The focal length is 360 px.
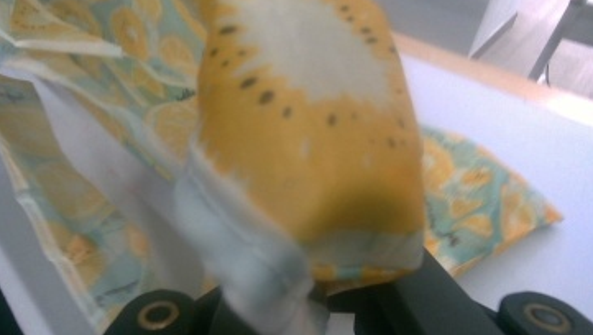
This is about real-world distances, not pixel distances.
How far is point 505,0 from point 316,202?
2.12 m

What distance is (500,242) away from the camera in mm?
280

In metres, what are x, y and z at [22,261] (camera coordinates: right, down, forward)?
(-0.202, 0.070, 0.251)

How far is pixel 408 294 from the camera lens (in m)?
0.06

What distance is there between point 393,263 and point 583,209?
1.126ft

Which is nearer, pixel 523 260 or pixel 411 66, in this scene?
pixel 523 260

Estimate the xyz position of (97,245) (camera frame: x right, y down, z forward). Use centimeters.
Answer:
(-12.8, 5.0, 22.3)

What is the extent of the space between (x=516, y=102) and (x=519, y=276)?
248 mm

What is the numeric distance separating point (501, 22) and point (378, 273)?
2.24 meters

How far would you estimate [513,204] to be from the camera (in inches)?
11.83

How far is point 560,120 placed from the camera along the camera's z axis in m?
0.41

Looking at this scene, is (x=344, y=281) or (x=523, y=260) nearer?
(x=344, y=281)

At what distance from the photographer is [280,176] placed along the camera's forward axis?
0.06 metres

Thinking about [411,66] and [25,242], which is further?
[411,66]

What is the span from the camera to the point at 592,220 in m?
0.31

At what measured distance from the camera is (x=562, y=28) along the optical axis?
4.770 ft

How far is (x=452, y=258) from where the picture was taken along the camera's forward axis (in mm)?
267
